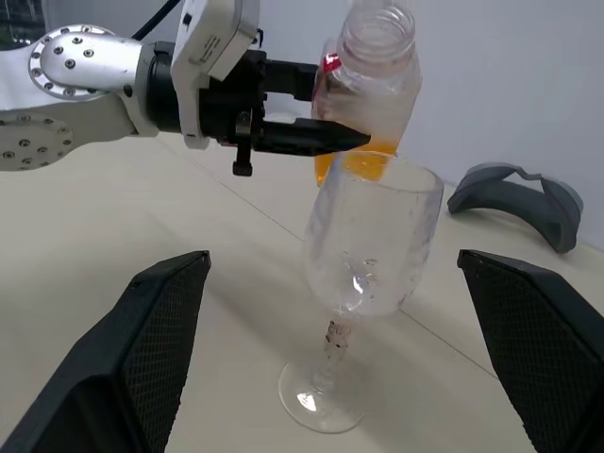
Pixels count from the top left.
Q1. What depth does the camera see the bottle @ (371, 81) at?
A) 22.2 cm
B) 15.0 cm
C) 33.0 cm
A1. A)

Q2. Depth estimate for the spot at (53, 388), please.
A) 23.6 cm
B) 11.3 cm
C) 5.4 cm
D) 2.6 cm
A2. C)

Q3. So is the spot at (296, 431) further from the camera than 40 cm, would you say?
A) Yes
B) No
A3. B)

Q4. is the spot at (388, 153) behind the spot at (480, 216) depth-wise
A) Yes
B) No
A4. B)

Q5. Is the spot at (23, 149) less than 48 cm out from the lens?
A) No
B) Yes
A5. B)

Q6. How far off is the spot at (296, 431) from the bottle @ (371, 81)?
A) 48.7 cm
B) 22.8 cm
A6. B)

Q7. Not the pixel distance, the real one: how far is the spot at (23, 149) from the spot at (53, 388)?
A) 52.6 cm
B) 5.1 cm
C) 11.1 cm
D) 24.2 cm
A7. D)

